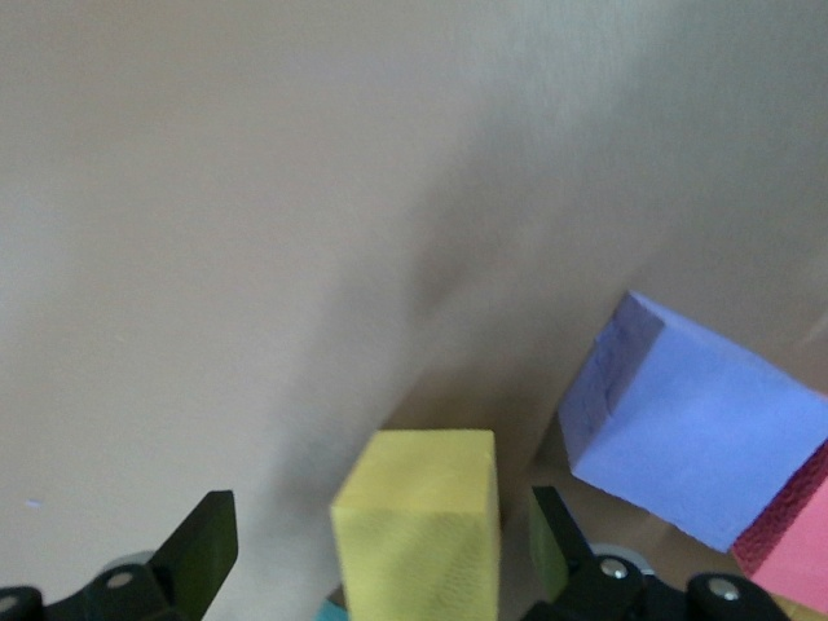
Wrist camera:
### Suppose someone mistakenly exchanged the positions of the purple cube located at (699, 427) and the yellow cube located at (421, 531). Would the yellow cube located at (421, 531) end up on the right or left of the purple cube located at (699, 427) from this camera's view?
right

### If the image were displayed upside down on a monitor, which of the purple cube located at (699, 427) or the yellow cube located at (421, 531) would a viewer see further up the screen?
the yellow cube

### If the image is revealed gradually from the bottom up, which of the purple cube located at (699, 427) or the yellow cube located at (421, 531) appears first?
the yellow cube

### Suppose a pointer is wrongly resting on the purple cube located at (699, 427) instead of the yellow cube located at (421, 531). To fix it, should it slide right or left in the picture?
left

